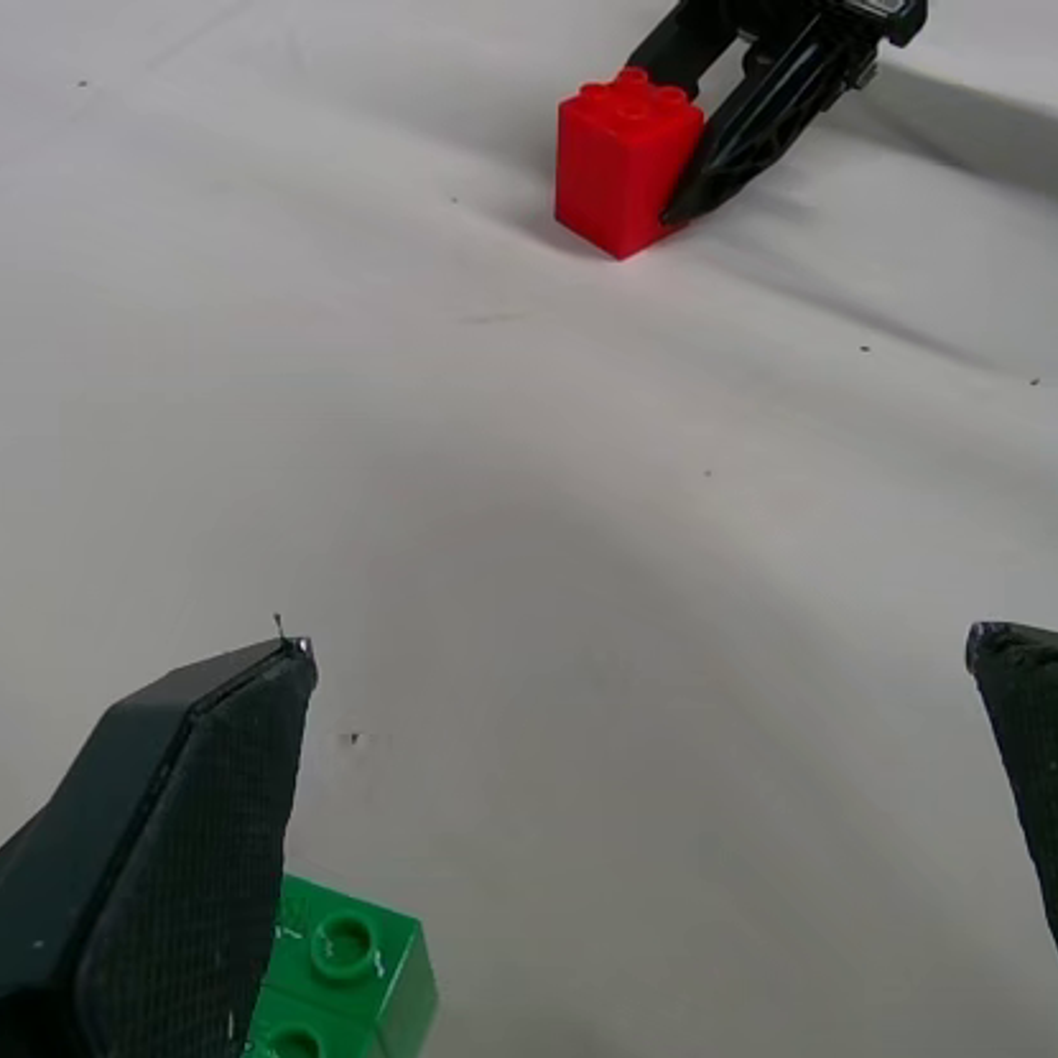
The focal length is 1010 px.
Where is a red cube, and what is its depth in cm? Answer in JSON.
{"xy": [625, 138], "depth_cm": 27.9}
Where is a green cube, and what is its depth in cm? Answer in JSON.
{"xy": [347, 987], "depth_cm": 13.7}
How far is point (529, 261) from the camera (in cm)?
30.7
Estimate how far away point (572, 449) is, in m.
0.26
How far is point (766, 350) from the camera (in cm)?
29.0
